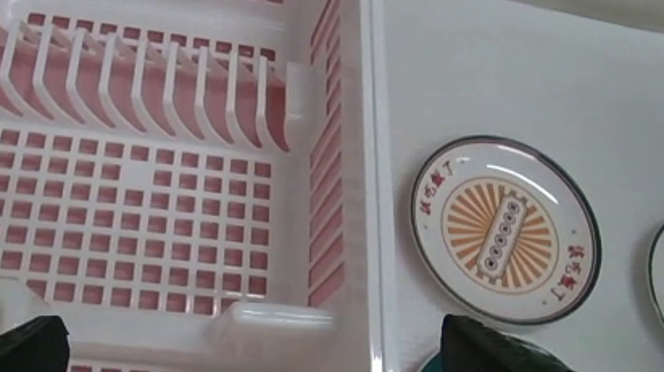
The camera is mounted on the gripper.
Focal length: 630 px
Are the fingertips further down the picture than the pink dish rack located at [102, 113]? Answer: Yes.
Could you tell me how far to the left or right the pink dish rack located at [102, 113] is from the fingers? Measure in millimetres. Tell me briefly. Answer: Maybe 128 mm to the left.
